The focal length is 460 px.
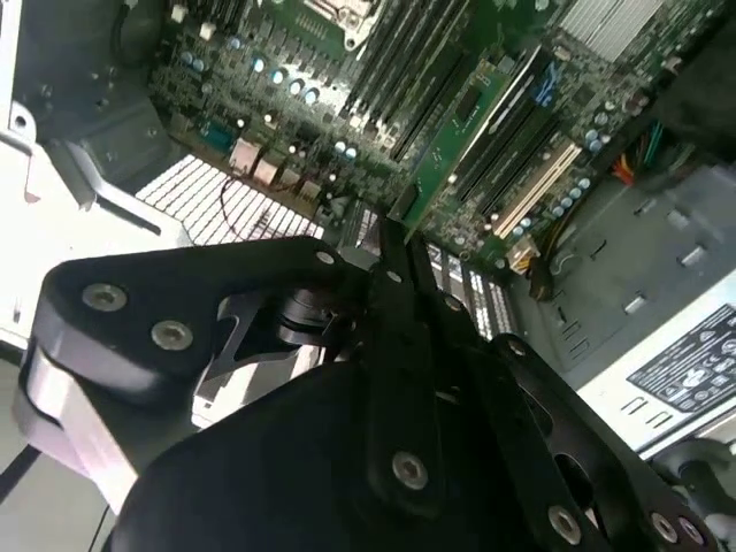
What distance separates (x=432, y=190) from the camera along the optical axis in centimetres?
16.8

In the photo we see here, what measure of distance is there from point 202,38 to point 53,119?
0.424 ft

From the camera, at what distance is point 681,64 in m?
0.288

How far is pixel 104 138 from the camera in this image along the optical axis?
247 millimetres

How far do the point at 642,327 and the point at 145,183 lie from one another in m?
0.296

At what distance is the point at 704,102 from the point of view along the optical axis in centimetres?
24.5

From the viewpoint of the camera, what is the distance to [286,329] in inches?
4.40

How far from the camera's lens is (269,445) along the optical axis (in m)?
0.066

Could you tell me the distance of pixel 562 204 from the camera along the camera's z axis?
1.135 feet

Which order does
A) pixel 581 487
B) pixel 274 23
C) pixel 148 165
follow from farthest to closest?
pixel 274 23
pixel 148 165
pixel 581 487

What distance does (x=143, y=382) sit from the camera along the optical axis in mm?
68

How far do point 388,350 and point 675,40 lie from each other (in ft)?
1.059

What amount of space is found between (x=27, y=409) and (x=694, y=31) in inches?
14.95

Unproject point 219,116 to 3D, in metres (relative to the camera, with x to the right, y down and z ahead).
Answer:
(-0.113, -0.119, 0.347)

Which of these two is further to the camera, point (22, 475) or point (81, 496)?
point (81, 496)

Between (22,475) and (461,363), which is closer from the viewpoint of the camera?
(461,363)

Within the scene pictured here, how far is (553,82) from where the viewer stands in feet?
0.994

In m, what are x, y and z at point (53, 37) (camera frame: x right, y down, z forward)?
(-0.155, -0.116, 0.223)

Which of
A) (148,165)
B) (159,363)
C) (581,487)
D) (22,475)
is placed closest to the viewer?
(159,363)

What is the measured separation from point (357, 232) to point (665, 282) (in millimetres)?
190

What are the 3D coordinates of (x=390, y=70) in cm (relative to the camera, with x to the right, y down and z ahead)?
(1.7, -14.0, 31.4)

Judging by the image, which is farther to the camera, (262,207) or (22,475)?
(22,475)

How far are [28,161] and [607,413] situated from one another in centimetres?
33.9
